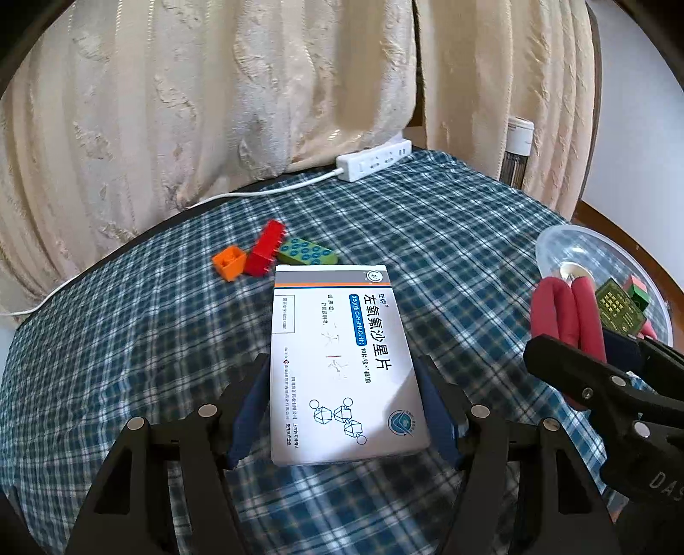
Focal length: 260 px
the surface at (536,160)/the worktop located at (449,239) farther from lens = surface at (536,160)
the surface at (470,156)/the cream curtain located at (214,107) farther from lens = surface at (470,156)
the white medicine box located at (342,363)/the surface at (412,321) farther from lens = surface at (412,321)
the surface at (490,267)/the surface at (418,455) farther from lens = surface at (490,267)
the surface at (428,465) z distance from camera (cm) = 13.2
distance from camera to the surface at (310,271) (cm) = 13.9
